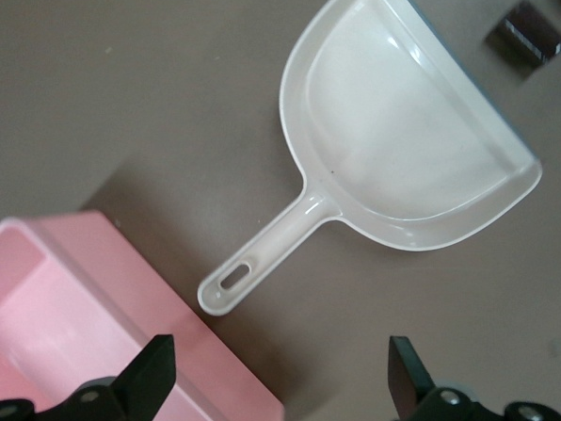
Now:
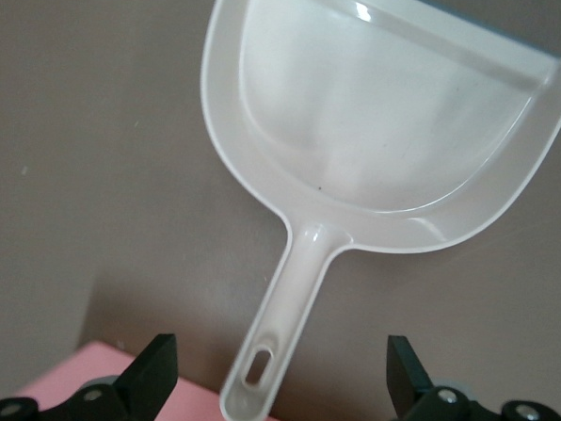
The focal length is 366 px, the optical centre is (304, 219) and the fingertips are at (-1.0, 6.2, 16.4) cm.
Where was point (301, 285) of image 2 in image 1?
[292, 232]
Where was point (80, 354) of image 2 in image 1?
[81, 215]
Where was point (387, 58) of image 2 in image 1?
[423, 101]
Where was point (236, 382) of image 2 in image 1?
[214, 281]
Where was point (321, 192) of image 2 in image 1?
[332, 175]
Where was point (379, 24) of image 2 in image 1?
[429, 75]
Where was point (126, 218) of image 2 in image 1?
[171, 127]
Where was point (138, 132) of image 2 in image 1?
[215, 65]
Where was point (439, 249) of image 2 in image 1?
[405, 249]
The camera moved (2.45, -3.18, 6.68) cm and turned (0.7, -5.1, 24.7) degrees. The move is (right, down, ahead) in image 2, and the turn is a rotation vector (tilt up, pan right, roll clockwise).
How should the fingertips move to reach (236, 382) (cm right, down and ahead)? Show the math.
In image 1: (214, 281)
Lens distortion: small
Corrected for the turn = (214, 281) rotated by (-0.7, 5.1, -24.7) degrees = (281, 309)
Parallax in y = 309 - 382 = -73 px
Pixels from centre = 309 - 219 = 90 px
Depth = (focal length * move down - pixels from centre * move ahead) / parallax = (366 * (-3.18) - 90 * 6.68) / (-73) = (-1163.88 - 601.2) / (-73) = -1765.08 / (-73) = 24.2 cm
Right of the camera = (x - centre x) * depth / focal length = (236 - 304) * 24.2 / 366 = -4.5 cm
Down from the camera = (y - centre y) * depth / focal length = (382 - 219) * 24.2 / 366 = 10.8 cm
From the fingertips = (right, down, depth) - fingertips = (-4.5, 10.8, 24.2) - (-1.0, 6.2, 16.4) = (-3.5, 4.6, 7.8) cm
Between the fingers? no
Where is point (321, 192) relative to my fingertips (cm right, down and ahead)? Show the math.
In image 1: (332, 175)
Lens distortion: small
Corrected for the turn = (332, 175) rotated by (-0.7, 5.1, -24.7) degrees = (344, 164)
Parallax in y = 164 - 192 = -28 px
Pixels from centre = 164 - 219 = -55 px
Depth = (focal length * move down - pixels from centre * move ahead) / parallax = (366 * (-3.18) - (-55) * 6.68) / (-28) = (-1163.88 - (-367.4)) / (-28) = -796.48 / (-28) = 28.4 cm
Right of the camera = (x - centre x) * depth / focal length = (321 - 304) * 28.4 / 366 = 1.3 cm
Down from the camera = (y - centre y) * depth / focal length = (192 - 219) * 28.4 / 366 = -2.1 cm
From the fingertips = (right, down, depth) - fingertips = (1.3, -2.1, 28.4) - (-1.0, 6.2, 16.4) = (2.3, -8.3, 12.0) cm
Between the fingers? no
